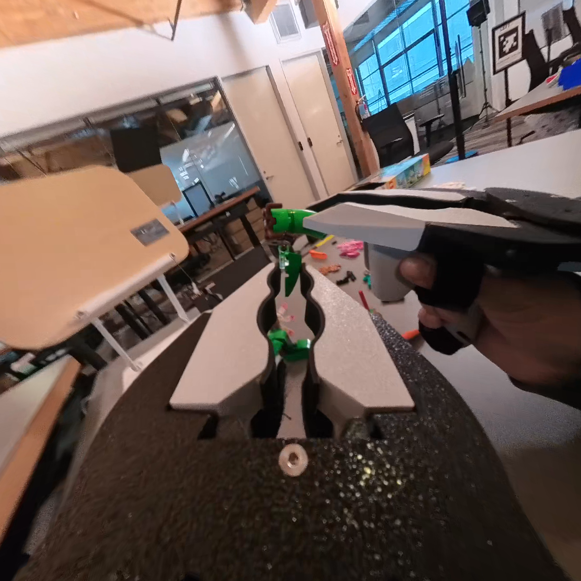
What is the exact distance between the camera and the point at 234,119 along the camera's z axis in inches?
149.19

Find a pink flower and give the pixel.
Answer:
[287,316]

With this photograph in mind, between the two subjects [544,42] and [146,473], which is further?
[544,42]

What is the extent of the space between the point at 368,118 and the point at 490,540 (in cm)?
314.5

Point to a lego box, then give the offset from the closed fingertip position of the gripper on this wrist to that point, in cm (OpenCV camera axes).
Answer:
[405,171], offset (36.7, -36.4, 62.4)

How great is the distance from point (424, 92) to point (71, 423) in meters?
6.598

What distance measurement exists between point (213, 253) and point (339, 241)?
376.1cm

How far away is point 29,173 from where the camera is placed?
10.504 ft

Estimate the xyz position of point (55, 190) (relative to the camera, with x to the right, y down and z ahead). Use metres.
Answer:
(-0.403, -0.172, 0.419)

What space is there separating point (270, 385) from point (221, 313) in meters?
0.035

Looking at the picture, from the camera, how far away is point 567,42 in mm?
2884

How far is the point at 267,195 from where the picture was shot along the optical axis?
4356mm

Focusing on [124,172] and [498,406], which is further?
[124,172]

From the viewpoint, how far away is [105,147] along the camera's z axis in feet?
10.437

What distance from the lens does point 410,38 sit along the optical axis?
14.719 ft

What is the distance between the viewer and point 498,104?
481.0 centimetres

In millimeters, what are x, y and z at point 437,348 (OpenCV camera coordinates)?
(114, 45, 190)

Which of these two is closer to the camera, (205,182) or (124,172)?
(124,172)

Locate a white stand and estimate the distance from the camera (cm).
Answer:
(115,290), 40.6 cm

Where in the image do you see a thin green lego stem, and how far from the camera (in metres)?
[292, 273], 0.139 metres

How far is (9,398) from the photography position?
0.477 meters
